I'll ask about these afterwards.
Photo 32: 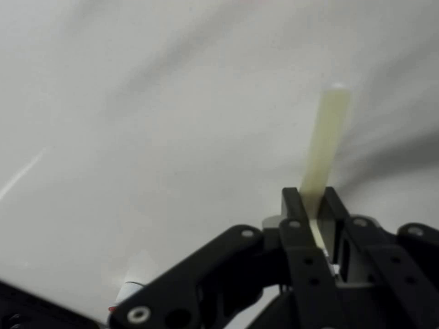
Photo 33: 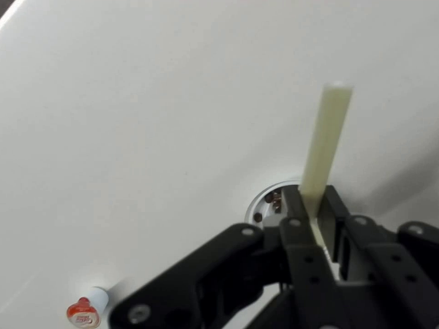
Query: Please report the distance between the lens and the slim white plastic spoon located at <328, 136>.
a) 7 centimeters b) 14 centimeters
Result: b)
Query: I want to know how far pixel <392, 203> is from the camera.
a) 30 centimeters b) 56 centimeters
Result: a)
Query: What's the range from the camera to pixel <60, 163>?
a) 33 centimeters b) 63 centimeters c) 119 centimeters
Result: a)
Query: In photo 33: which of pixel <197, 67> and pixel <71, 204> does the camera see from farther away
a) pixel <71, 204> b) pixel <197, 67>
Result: a)
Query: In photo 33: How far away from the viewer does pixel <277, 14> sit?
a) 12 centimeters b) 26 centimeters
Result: b)
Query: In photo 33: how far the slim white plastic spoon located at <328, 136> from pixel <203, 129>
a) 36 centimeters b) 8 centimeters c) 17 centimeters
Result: c)
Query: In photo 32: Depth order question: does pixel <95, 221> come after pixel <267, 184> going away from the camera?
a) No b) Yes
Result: b)
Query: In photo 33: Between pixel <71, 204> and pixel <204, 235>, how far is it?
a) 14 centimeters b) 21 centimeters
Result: a)
